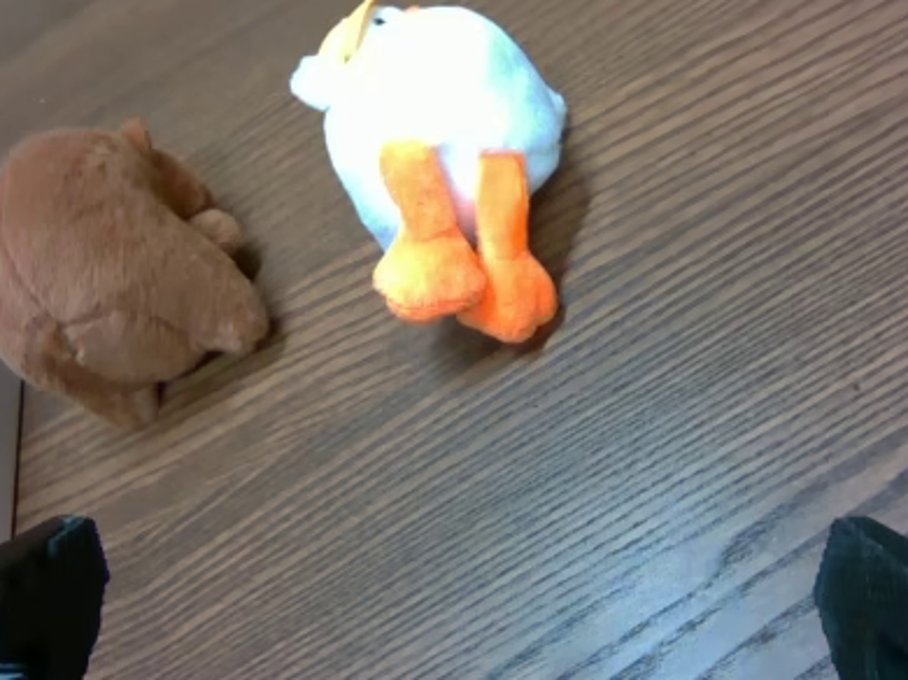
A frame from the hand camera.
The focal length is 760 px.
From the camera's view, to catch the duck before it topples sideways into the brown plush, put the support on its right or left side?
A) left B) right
A
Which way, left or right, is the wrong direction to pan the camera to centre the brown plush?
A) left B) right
B
